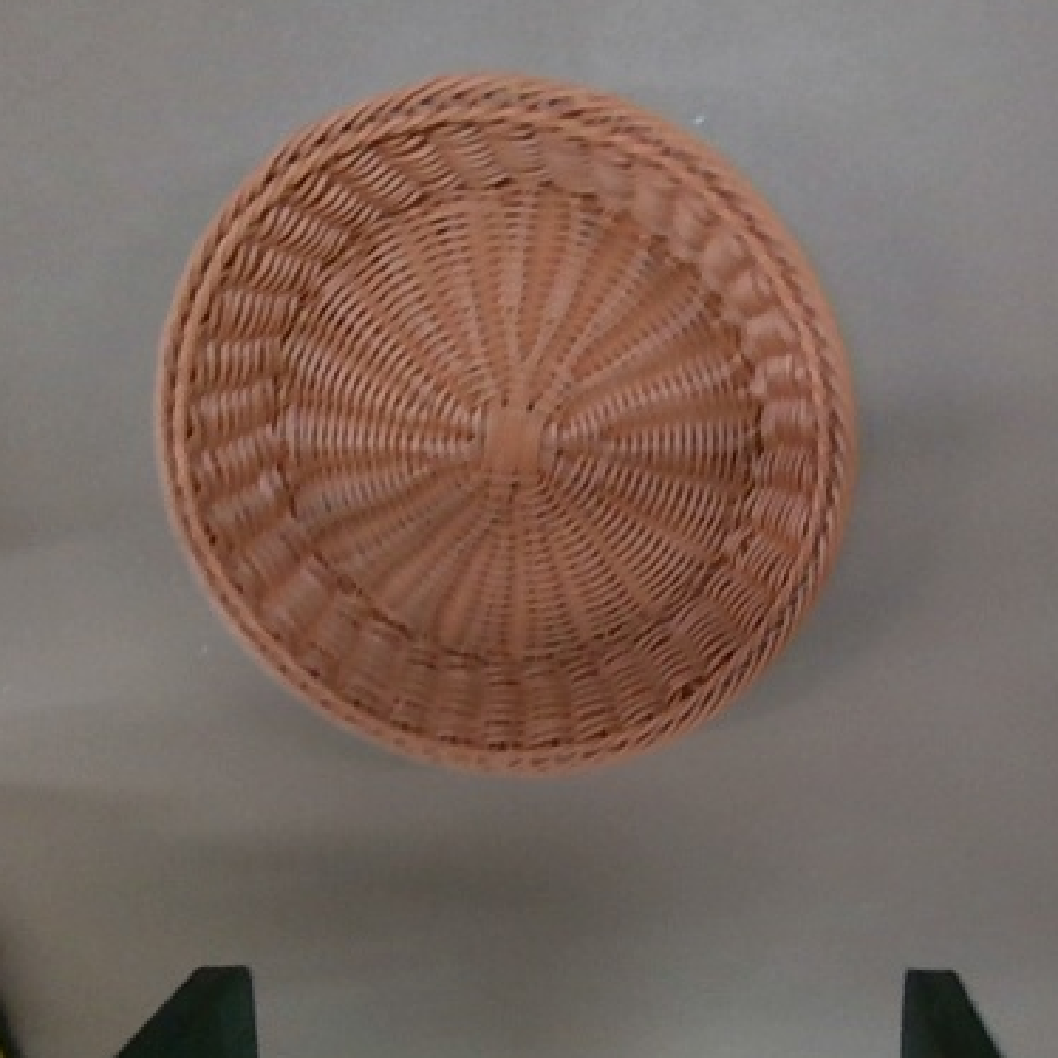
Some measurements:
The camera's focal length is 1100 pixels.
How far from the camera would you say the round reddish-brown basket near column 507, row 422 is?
Estimated at 49.8 cm.
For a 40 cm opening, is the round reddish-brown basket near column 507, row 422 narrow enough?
Yep.
